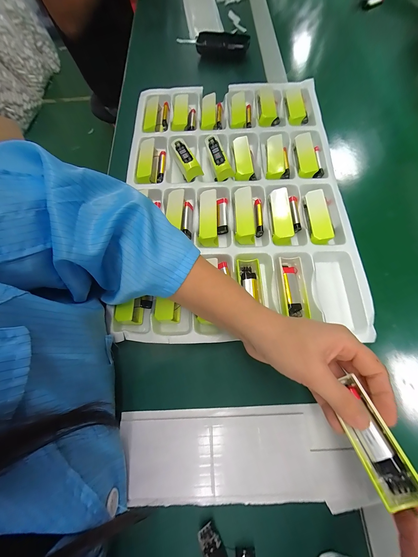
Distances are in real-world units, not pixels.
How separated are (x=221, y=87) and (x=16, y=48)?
94.56 inches

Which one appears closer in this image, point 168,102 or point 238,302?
point 238,302

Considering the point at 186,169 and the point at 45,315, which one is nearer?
the point at 45,315

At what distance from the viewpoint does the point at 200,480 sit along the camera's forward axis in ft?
0.701

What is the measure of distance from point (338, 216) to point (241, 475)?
0.330 metres

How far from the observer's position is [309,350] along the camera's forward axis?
16.8 centimetres

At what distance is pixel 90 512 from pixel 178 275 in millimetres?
193

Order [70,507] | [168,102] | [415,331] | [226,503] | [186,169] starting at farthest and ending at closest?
[415,331] > [168,102] > [186,169] > [226,503] > [70,507]

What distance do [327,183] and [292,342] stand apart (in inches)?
10.17

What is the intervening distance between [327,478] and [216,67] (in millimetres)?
702

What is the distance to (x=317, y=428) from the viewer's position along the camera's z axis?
8.93 inches

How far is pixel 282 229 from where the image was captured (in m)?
0.288

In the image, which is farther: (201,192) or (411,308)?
(411,308)

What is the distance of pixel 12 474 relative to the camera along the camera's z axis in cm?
13.4

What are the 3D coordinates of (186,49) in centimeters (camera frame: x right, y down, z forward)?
(-5.2, -53.9, 51.4)

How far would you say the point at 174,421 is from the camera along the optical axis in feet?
0.766

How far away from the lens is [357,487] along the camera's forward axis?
208mm

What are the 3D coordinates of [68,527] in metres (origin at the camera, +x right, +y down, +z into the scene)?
(-0.096, 0.171, 0.150)

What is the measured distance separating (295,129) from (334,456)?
444mm

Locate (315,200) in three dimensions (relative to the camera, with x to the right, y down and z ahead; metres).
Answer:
(0.147, -0.108, 0.303)

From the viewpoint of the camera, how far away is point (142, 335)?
0.821 ft

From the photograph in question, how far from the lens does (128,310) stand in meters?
0.257

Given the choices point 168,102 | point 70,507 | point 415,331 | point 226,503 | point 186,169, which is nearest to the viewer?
point 70,507
